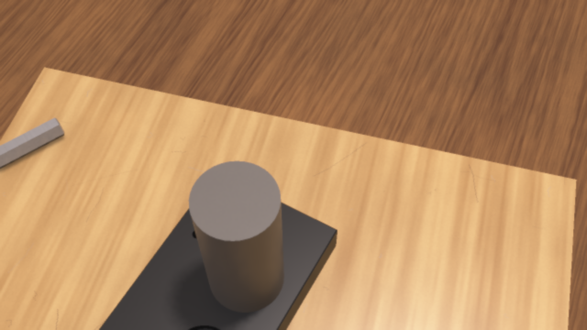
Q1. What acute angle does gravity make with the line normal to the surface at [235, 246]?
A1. Approx. 90 deg.

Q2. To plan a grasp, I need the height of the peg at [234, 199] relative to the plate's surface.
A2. Approx. 0.06m.

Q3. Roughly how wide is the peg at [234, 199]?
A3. Approx. 0.03m.

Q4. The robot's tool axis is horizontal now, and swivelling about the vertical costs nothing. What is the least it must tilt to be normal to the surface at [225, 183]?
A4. Approx. 90 deg.

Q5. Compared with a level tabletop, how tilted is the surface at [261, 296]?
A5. Approx. 90 deg.

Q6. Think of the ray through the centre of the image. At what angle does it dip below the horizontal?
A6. Approx. 57 deg.

